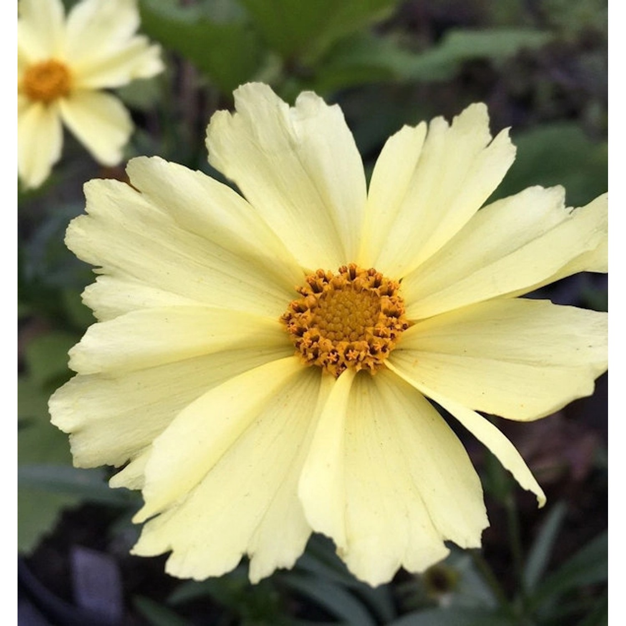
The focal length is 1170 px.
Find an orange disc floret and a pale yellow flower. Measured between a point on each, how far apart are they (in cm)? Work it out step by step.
Orange disc floret: pixel (345, 319), depth ≈ 11.6 cm
Pale yellow flower: pixel (324, 414), depth ≈ 10.7 cm
Difference in the image plane ≈ 0.9 cm
Depth difference = 11.6 - 10.7 = 0.9 cm
Distance = sqrt(difference in the image plane^2 + depth difference^2) = sqrt(0.9^2 + 0.9^2) = 1.3 cm
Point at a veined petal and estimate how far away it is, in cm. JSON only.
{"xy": [141, 402], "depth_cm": 11.1}
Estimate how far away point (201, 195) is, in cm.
11.4
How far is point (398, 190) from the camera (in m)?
0.12
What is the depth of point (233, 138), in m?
0.12
